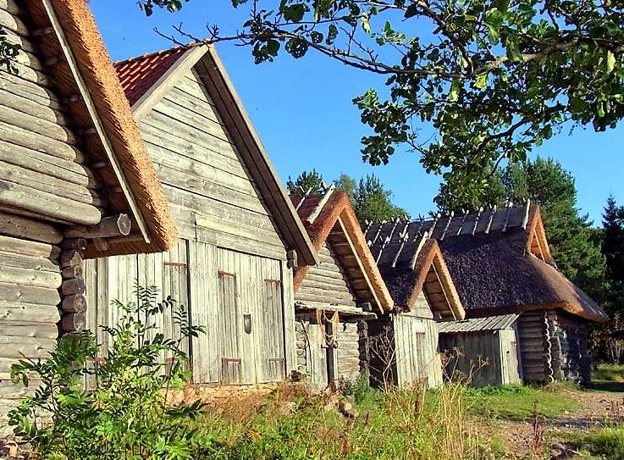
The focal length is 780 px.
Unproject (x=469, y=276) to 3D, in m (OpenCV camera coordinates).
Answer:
(5.82, 1.72, 29.14)

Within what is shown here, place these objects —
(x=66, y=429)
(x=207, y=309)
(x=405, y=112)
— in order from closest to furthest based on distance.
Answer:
(x=66, y=429)
(x=405, y=112)
(x=207, y=309)

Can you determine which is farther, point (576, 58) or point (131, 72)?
point (131, 72)

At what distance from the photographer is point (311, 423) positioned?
658 centimetres

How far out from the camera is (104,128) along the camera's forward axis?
7.74 metres

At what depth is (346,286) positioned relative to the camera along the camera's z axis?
1831 cm

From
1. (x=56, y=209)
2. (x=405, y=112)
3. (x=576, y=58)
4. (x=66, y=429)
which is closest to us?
(x=66, y=429)

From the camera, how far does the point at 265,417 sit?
759cm

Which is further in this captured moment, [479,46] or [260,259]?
[260,259]

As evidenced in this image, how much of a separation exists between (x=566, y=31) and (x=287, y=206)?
8509mm

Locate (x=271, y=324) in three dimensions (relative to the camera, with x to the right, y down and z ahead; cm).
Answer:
(-67, 155, 1287)

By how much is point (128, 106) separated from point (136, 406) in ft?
14.8

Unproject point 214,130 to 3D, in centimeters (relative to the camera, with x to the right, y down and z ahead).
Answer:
(-154, -157, 1224)

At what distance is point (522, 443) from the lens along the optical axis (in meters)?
11.9

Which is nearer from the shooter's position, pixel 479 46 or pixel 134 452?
pixel 134 452

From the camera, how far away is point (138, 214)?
7.97 meters

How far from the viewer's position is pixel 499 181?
52560mm

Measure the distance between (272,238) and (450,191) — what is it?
657 cm

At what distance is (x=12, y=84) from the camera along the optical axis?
7.23 meters

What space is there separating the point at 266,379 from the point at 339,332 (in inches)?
230

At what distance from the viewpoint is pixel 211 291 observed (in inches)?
453

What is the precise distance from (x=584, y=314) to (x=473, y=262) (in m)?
4.39

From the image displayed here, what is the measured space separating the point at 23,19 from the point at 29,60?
16.5 inches
